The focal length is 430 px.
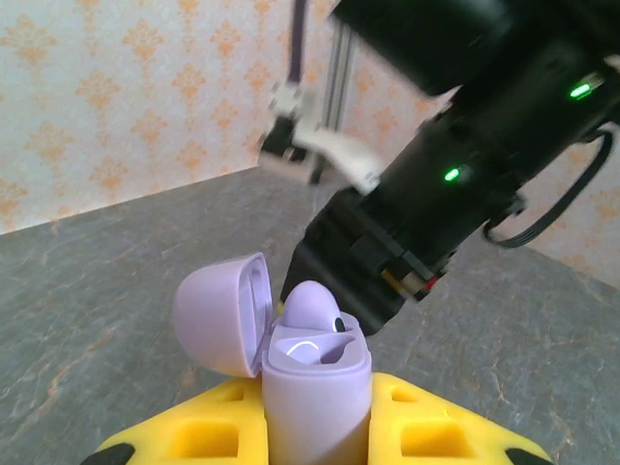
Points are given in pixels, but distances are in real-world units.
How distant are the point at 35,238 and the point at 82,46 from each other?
25.4cm

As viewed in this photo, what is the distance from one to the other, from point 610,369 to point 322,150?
18.11 inches

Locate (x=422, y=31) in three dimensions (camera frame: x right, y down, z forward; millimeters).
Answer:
(44, -78, 166)

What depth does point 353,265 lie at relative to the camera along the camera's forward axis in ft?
0.701

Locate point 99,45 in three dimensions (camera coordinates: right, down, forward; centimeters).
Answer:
(-27.7, -24.7, 56.8)

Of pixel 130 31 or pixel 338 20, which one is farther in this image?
pixel 130 31

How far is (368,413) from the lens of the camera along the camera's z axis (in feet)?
0.235

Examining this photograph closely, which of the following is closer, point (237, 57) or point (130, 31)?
point (130, 31)

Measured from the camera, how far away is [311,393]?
0.224 feet

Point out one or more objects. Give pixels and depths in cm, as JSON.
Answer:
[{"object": "lavender charging case", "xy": [316, 396], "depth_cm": 6.8}, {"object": "lid", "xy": [222, 310], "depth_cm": 7.1}]

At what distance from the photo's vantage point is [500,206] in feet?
0.659

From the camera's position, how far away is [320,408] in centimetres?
6.8

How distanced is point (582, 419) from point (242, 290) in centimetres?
47.1

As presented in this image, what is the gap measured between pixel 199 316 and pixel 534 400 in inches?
18.03

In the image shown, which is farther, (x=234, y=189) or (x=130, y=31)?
(x=234, y=189)

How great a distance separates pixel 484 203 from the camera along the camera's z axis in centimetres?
19.9

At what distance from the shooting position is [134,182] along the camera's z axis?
68.6cm

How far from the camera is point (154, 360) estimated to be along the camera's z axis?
1.348ft
